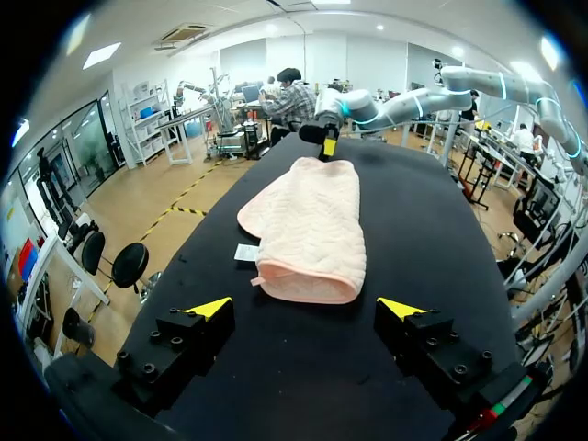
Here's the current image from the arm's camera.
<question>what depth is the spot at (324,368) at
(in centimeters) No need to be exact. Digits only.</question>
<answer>19</answer>
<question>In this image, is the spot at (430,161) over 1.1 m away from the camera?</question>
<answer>No</answer>
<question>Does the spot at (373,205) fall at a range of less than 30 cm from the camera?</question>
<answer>No</answer>
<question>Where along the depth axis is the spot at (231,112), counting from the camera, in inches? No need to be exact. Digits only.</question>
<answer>92</answer>
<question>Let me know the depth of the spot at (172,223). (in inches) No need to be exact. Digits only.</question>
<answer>61</answer>
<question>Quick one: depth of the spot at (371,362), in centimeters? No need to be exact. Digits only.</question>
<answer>19</answer>
